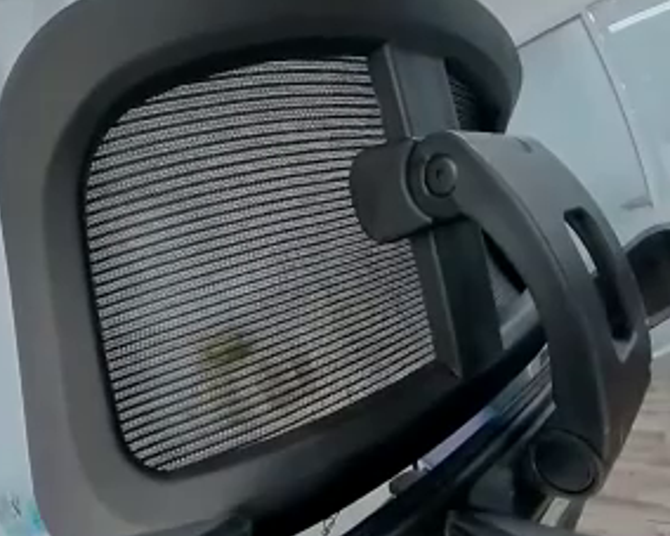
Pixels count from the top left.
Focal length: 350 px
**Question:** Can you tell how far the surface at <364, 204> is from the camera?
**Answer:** 4.4in

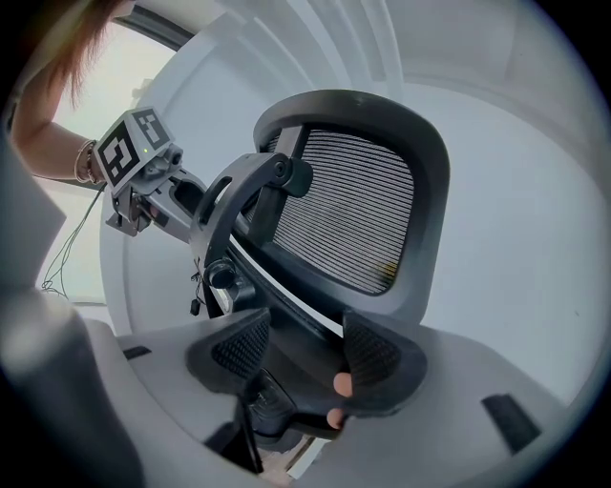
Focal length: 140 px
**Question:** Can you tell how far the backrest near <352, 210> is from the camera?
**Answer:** 4.4in

